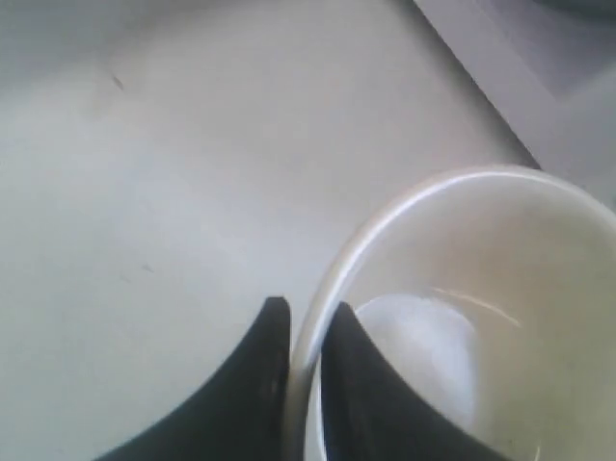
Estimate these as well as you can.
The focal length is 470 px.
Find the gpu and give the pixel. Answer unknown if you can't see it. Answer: unknown
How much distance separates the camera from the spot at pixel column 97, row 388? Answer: The spot at pixel column 97, row 388 lies at roughly 186 mm from the camera.
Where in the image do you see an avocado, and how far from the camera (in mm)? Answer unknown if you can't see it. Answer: unknown
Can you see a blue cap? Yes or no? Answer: no
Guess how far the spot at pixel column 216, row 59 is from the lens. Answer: The range from the camera to the spot at pixel column 216, row 59 is 256 mm.
